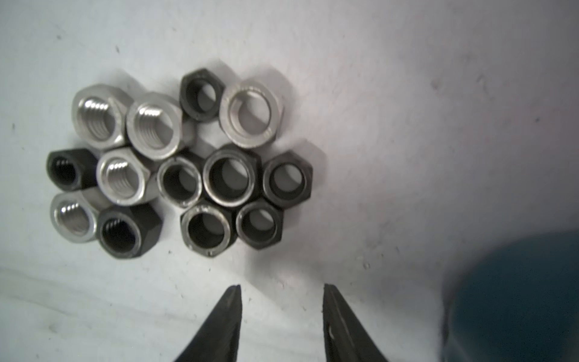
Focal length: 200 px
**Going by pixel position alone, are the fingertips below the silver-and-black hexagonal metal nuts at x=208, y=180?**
yes

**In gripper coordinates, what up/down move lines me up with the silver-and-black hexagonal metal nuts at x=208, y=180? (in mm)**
50 up

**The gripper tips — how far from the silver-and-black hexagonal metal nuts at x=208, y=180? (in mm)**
61

